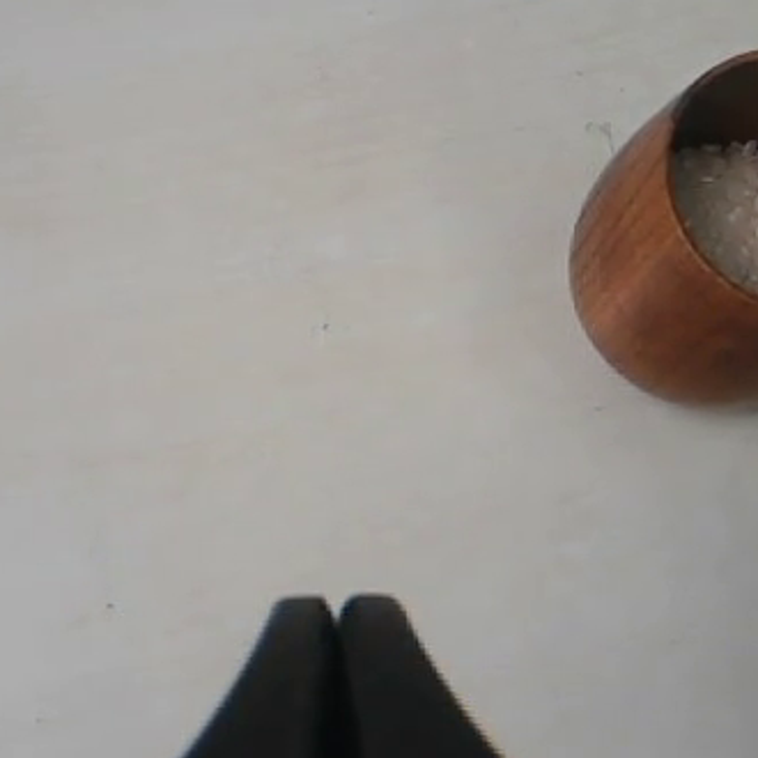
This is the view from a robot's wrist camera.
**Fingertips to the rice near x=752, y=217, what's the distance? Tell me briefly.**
Straight-line range from the fingertips to the rice near x=752, y=217: 8.4 in.

